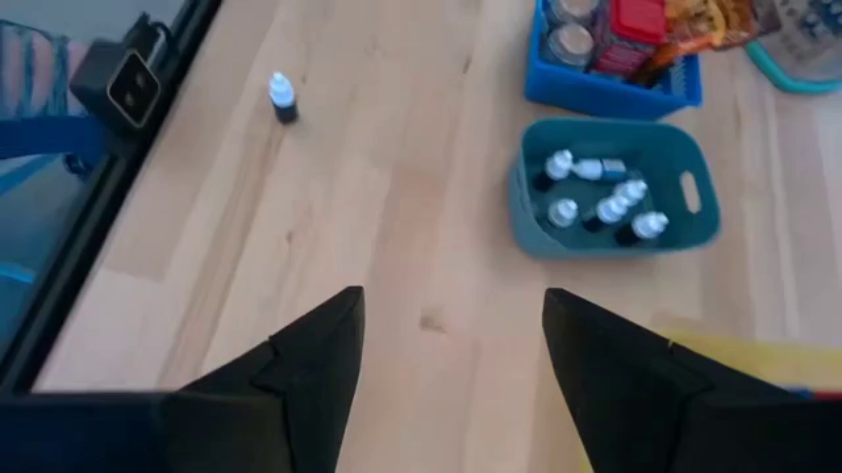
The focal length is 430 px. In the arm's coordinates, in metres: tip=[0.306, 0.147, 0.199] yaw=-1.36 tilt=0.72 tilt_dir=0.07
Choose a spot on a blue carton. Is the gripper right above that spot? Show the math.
Blue carton: at (588, 93)
Going straight down, the gripper lands at: (395, 363)
Gap right in the image ≈ 0.159 m
Gap up in the image ≈ 0.226 m
Image right, in the arm's axes = (cos(yaw), sin(yaw)) = (cos(-1.36), sin(-1.36)) = (0.209, -0.978)
Image up, in the arm's axes = (-sin(yaw), cos(yaw)) = (0.978, 0.209)
Move = gap right × image right + gap up × image up = 0.159 × (0.209, -0.978) + 0.226 × (0.978, 0.209) = (0.254, -0.108) m
New position = tip + move = (0.306, 0.147) + (0.254, -0.108) = (0.560, 0.039) m
Length of the move = √(0.254² + (-0.108)²) = 0.276 m
Lined up (within 0.02 m)? 0.276 ≥ 0.02, so no
